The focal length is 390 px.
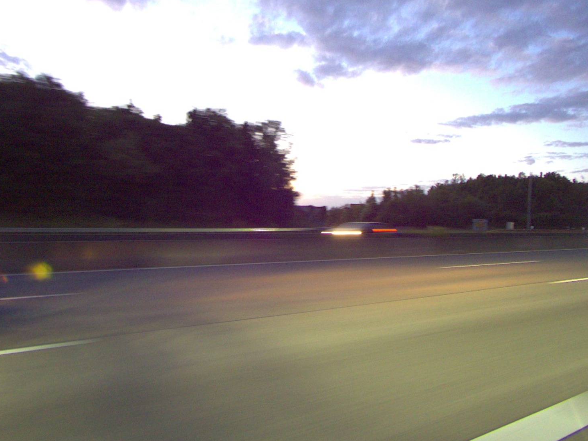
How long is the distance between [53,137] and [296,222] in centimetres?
3389

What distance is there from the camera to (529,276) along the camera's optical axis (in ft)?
38.8

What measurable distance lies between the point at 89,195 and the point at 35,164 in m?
4.93

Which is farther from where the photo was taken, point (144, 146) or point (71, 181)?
point (144, 146)

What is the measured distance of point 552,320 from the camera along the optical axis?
636 centimetres

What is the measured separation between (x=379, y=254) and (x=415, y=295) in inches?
379

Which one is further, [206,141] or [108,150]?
[206,141]

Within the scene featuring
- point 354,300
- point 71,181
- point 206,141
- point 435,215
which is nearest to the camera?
point 354,300

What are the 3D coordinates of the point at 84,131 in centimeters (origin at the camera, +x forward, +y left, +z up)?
(4092, 2206, 900)

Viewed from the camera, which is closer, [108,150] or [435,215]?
[108,150]

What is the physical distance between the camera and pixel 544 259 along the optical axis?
1707 cm

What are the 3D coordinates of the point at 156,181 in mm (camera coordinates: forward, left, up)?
(38665, 13630, 3739)

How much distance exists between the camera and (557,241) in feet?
87.7

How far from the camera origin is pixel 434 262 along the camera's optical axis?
1528 centimetres

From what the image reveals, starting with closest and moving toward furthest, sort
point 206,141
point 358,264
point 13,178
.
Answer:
point 358,264 → point 13,178 → point 206,141

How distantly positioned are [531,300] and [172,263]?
32.6 feet

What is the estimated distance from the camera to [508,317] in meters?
6.47

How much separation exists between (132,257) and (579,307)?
11.5 m

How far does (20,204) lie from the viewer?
1268 inches

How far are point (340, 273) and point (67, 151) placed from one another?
101ft

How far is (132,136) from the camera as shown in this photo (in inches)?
1459

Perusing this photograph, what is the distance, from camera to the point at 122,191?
123 ft

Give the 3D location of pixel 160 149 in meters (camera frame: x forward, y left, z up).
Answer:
(40.27, 13.75, 7.01)
